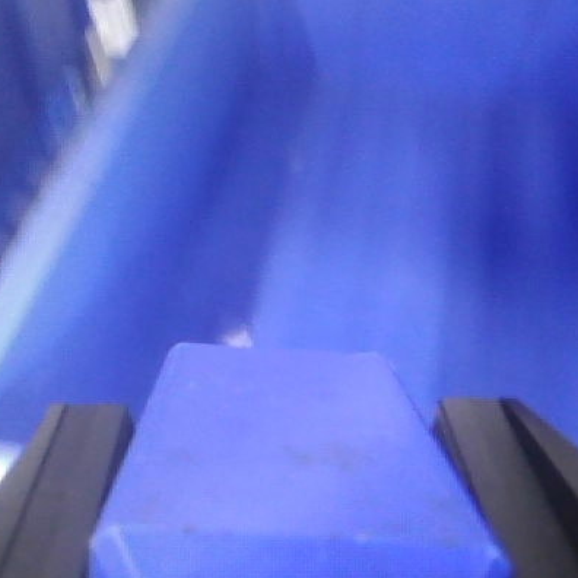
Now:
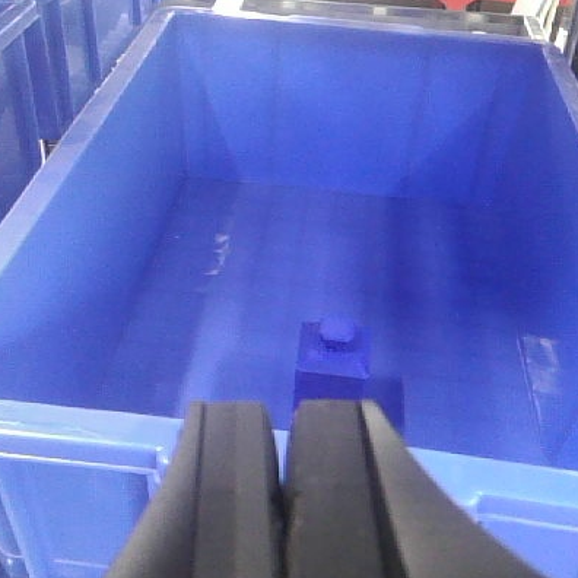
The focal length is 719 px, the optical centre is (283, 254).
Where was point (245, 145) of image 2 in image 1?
[328, 37]
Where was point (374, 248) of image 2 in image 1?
[469, 175]
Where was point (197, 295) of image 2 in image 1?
[268, 229]
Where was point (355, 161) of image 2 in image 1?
[455, 62]
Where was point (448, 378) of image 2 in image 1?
[544, 350]
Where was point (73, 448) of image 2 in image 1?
hidden
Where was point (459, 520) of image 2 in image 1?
on the gripper
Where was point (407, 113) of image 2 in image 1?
[527, 9]
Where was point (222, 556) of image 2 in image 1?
on the gripper
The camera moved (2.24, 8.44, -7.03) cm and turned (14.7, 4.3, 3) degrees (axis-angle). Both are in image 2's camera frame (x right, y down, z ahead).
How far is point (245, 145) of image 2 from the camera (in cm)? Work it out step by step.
In image 1: (328, 37)
Lens distortion: small
Corrected for the turn = (328, 37) rotated by (-14.7, -4.3, -3) degrees = (267, 227)
Shift in y = 227 - 145 = 82 px
Pixels from centre = 227 - 254 = -27 px
Depth = (focal length * move down - pixels from centre * move ahead) / shift = (719 * 8.44 - (-27) * (-7.03)) / 82 = (6068.36 - 189.81) / 82 = 5878.55 / 82 = 71.7 cm
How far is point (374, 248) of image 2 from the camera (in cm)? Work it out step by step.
In image 1: (469, 175)
Lens distortion: small
Corrected for the turn = (469, 175) rotated by (-14.7, -4.3, -3) degrees = (413, 352)
Shift in y = 352 - 248 = 104 px
Pixels from centre = 352 - 254 = 98 px
Depth = (focal length * move down - pixels from centre * move ahead) / shift = (719 * 8.44 - 98 * (-7.03)) / 104 = (6068.36 - (-688.94)) / 104 = 6757.3 / 104 = 65.0 cm
